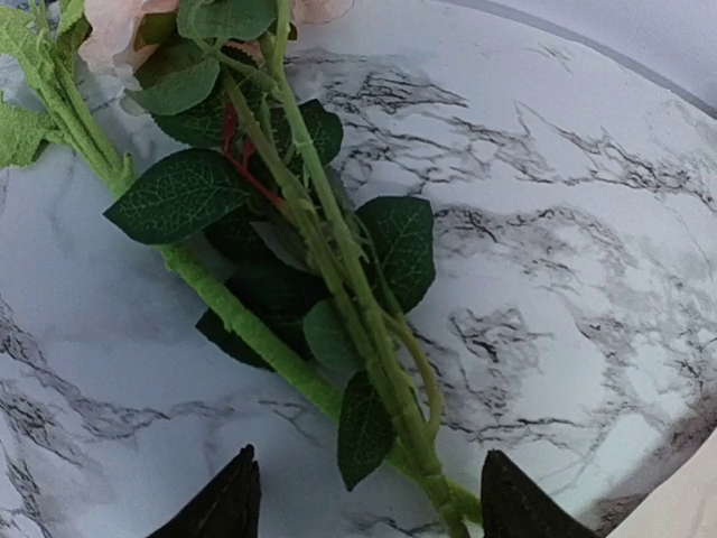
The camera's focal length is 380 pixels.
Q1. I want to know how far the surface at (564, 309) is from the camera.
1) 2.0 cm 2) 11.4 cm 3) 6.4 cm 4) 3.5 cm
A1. 2)

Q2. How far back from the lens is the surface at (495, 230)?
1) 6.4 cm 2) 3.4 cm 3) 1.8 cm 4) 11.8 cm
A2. 4)

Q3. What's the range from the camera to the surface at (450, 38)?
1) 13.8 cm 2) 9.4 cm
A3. 1)

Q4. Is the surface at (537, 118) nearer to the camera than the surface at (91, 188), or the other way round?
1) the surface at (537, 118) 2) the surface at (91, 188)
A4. 2)

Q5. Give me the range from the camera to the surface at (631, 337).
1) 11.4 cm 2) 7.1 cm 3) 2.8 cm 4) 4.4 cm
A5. 1)

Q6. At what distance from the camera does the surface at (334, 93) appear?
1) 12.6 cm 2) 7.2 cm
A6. 1)

